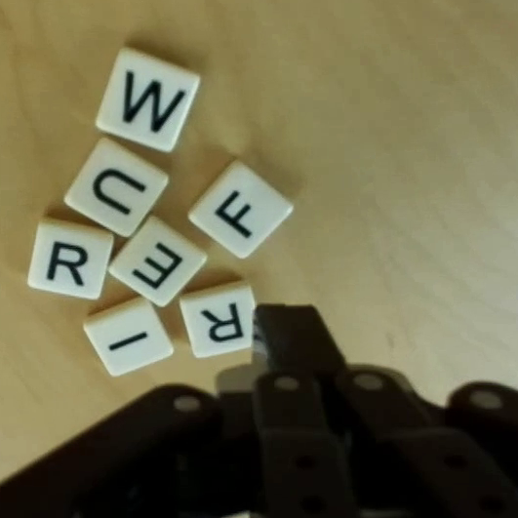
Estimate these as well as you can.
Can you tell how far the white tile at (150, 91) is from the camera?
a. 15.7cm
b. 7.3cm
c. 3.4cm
a
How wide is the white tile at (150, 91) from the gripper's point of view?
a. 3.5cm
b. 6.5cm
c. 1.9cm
c
